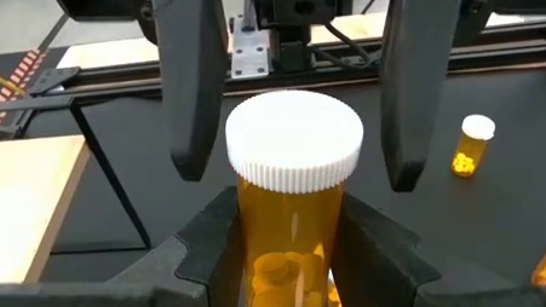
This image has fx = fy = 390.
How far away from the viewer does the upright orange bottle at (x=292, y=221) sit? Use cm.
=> 7.9 centimeters
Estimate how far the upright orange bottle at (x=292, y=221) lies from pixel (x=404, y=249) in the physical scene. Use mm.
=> 21 millimeters
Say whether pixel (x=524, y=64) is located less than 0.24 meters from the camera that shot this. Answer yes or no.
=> no
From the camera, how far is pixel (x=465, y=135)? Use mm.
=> 378 millimeters
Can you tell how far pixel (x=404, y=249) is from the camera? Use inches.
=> 2.8 inches
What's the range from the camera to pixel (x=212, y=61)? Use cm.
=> 9.2 centimeters
